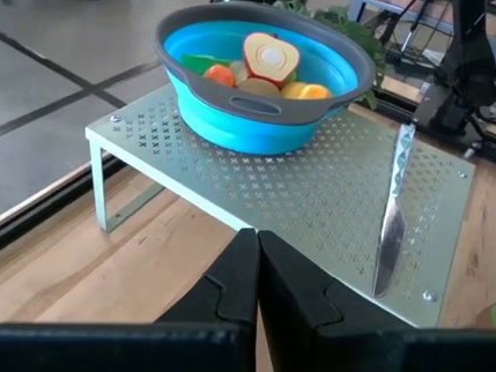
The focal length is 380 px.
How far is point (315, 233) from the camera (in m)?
0.28
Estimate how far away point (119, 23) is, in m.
2.97
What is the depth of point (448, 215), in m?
0.32
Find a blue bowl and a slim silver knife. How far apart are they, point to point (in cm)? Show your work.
Blue bowl: at (206, 32), depth ≈ 38.5 cm
Slim silver knife: at (393, 222), depth ≈ 30.2 cm
Offset in the image plane ≈ 24.3 cm
Depth offset = 38.5 - 30.2 = 8.3 cm
Total distance = √(offset in the image plane² + depth offset²) = √(24.3² + 8.3²) = 25.7 cm
